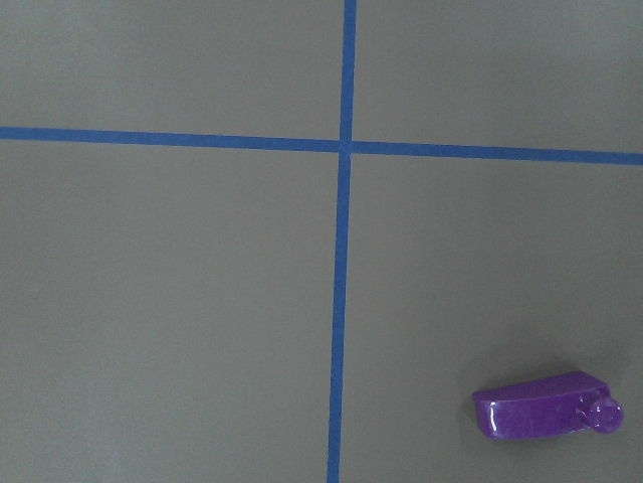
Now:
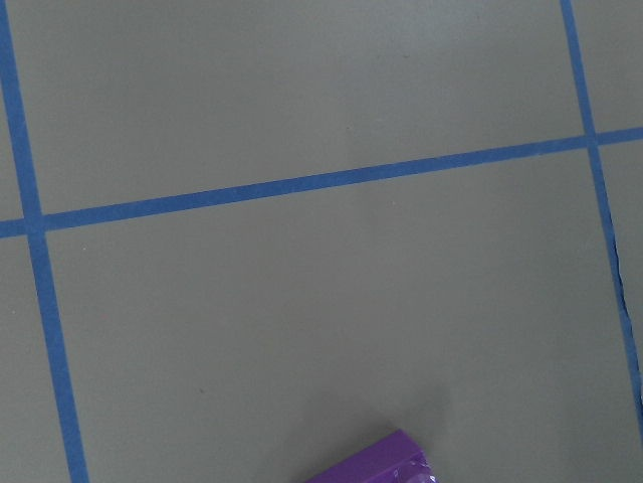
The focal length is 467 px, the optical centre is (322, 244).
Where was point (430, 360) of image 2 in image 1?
[619, 322]
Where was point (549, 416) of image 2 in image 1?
out of view
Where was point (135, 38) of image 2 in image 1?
[443, 18]
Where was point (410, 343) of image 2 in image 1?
[606, 304]
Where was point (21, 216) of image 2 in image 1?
[338, 139]
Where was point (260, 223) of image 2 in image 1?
[506, 179]
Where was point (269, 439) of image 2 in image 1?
[476, 347]
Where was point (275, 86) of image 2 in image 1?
[542, 71]
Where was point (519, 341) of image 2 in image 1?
out of view
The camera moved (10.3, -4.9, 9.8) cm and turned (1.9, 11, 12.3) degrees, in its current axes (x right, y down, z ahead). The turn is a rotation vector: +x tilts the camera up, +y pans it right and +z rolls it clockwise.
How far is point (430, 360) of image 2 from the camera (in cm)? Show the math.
In image 1: (619, 322)
Lens distortion: small
With the camera's turn undone = (619, 322) rotated by (-1.9, -11, -12.3) degrees = (517, 279)
Parallax in x = 517 − 430 = 87 px
Pixels from centre = 517 − 322 = 195 px
Depth = (focal length × move right − pixels from centre × move ahead) / parallax = (467 × 10.3 − 195 × 9.8) / 87 = (4810.1 − 1911) / 87 = 2899.1 / 87 = 33.3 cm
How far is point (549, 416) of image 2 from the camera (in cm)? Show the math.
In image 1: out of view, so can't triangulate
Estimated depth ≈ 34.4 cm
